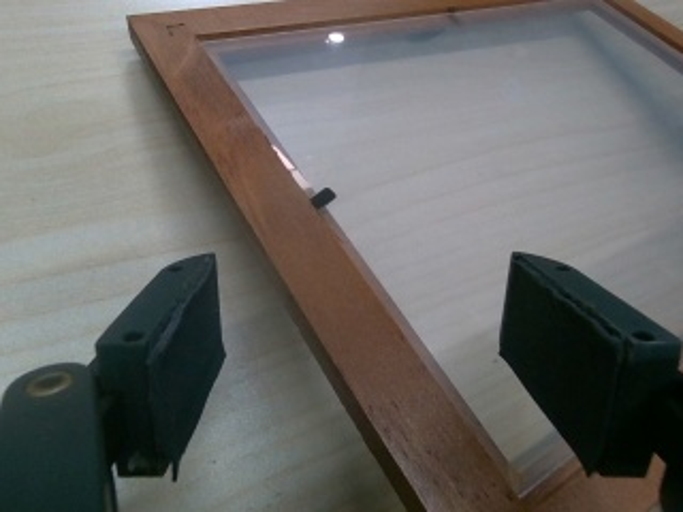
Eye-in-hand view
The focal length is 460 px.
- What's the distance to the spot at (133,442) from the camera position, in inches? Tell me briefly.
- The range from the camera to the spot at (133,442) is 2.5 in.
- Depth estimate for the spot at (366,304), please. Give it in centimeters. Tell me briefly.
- The z-distance from the camera to the spot at (366,304) is 10.0 cm.
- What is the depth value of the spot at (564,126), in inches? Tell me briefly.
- The depth of the spot at (564,126) is 8.7 in.
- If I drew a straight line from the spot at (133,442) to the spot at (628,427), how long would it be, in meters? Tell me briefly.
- The spot at (133,442) and the spot at (628,427) are 0.072 m apart.
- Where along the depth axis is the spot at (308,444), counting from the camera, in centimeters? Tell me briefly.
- Measured from the camera, the spot at (308,444) is 12.0 cm away.
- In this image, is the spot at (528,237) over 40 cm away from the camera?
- no
